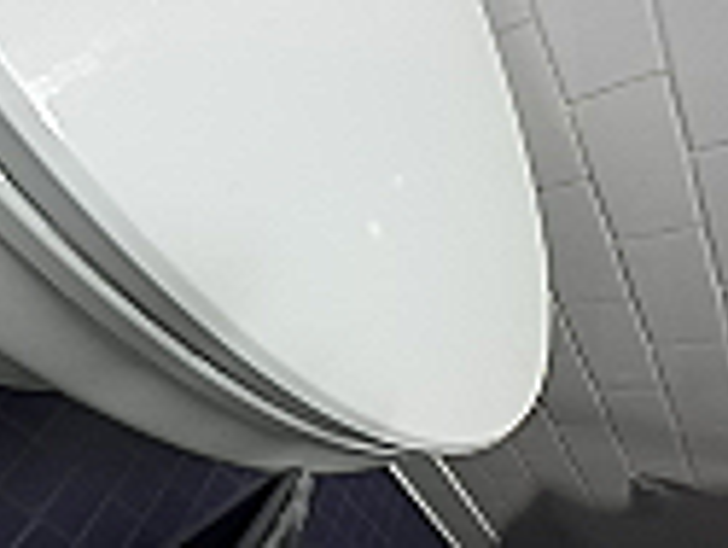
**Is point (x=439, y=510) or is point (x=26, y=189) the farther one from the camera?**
point (x=439, y=510)

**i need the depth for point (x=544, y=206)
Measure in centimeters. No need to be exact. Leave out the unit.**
54

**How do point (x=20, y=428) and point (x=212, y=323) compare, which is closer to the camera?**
point (x=212, y=323)

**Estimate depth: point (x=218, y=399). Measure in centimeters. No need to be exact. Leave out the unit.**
18

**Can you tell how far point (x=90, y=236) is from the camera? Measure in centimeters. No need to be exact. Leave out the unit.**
14

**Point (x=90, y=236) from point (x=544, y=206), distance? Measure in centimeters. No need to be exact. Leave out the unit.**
49

